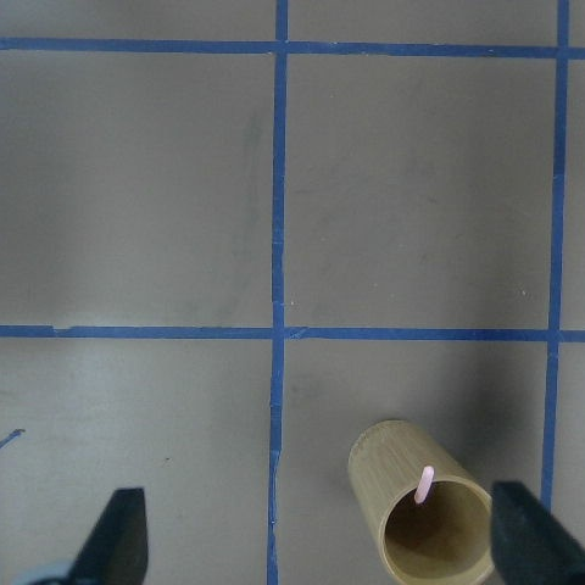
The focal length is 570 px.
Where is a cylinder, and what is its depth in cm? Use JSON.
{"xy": [434, 541], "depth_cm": 43.1}
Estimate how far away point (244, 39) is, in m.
0.47
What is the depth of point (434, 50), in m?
0.47
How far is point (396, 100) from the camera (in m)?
0.48
